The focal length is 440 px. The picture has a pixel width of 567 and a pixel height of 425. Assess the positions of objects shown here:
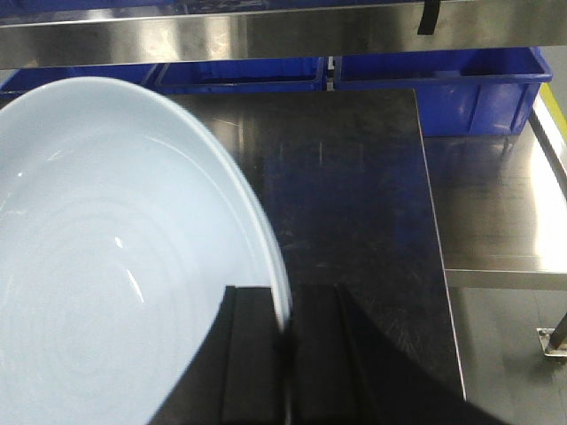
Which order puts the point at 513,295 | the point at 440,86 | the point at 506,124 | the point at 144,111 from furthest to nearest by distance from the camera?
the point at 513,295 > the point at 506,124 > the point at 440,86 > the point at 144,111

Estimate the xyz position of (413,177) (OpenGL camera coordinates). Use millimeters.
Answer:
(129, 20, -439)

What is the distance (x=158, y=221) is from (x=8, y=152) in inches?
2.73

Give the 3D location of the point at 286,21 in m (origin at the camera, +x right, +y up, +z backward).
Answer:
(0.003, 0.208, -0.519)

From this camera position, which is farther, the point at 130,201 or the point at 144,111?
the point at 130,201

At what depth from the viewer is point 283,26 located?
20.61 inches

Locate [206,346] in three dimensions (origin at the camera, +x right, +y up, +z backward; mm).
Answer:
(-16, -30, -89)

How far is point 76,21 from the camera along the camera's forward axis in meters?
0.541

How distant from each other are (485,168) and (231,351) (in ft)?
3.548

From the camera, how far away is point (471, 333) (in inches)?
45.56

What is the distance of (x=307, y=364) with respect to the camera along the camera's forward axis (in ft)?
0.275

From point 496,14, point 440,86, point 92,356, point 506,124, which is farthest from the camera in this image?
point 506,124

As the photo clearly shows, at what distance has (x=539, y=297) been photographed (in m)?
1.202

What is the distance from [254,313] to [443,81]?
40.64 inches

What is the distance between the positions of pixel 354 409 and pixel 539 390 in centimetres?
120.1

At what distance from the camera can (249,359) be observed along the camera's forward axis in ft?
0.281

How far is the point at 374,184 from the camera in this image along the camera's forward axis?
43.7 cm

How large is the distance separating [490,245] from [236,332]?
35.18 inches

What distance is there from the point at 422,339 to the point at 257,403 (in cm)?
27.8

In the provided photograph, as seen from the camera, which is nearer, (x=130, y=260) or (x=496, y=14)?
(x=130, y=260)

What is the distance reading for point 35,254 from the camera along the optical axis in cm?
17.8

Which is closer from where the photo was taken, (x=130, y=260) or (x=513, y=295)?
(x=130, y=260)

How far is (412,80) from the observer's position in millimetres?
1026
